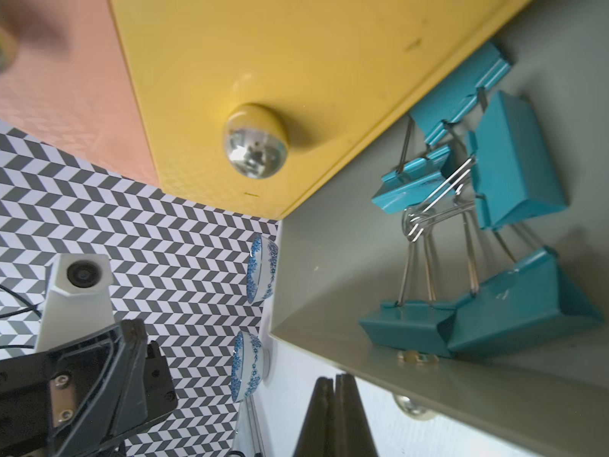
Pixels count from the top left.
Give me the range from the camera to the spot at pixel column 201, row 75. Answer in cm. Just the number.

7.0

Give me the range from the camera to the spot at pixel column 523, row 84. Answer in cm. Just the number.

9.1

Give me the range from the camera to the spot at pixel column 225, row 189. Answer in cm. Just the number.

14.7

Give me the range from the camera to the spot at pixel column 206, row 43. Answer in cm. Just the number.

6.1

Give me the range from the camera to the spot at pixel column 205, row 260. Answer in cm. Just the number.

60.3

